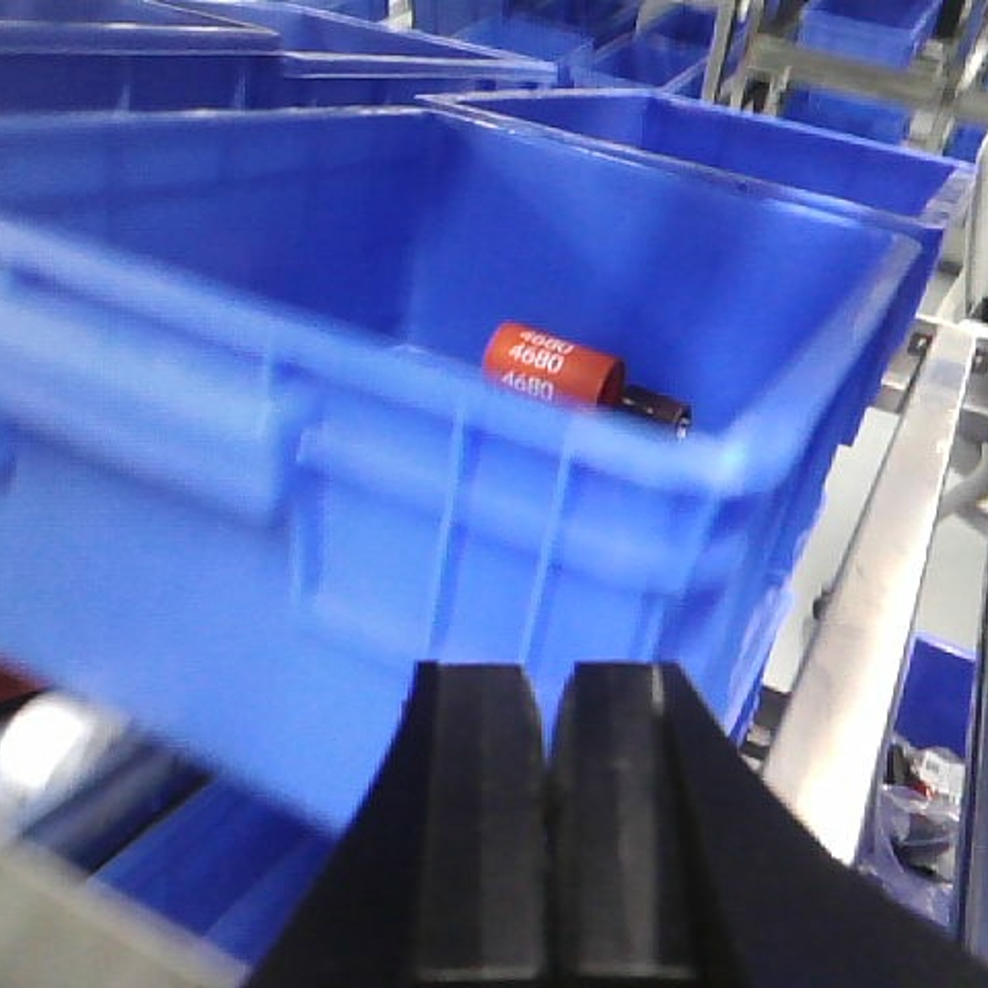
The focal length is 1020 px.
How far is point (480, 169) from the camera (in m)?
0.63
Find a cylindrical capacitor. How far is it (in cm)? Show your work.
Position in the image: (527, 359)
Endpoints: (489, 346), (619, 392)
Apparent span = √((619 - 489)² + (392 - 346)²) = 138 px
Physical span ≈ 7.6 cm
Distance from the camera = focal length × physical span / apparent span = 1020 × 7.6 / 138 = 56.2 cm
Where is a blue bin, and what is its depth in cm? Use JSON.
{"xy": [202, 412], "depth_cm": 24.4}
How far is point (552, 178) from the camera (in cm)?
61.6
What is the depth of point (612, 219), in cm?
61.1
